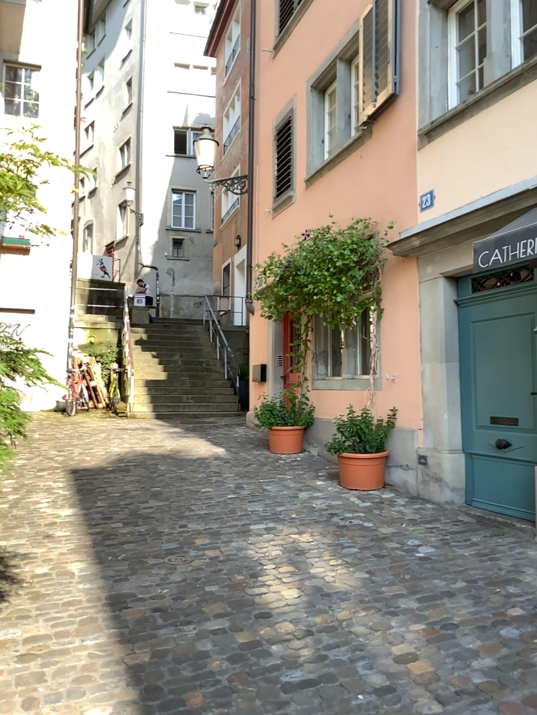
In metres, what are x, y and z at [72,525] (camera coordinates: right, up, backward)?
(-1.50, -1.29, -4.51)

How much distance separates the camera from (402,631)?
9.43 feet

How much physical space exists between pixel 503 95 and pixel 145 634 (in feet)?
14.8

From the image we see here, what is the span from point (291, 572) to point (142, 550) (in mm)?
1050

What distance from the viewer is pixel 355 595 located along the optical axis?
3.29m

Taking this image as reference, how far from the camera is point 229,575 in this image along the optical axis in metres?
3.56

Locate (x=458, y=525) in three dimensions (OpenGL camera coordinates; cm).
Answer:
(145, -131, -457)

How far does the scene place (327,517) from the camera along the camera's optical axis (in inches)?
187

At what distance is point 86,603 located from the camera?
3.17m

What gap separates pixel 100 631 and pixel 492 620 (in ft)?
6.35

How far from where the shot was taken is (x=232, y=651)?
2.70m

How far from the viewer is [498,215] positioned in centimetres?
457

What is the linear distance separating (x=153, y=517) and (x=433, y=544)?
2.15m

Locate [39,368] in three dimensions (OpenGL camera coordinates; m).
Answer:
(-0.77, -0.04, -1.98)

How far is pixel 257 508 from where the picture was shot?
16.3 feet

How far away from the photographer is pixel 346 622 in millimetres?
2959
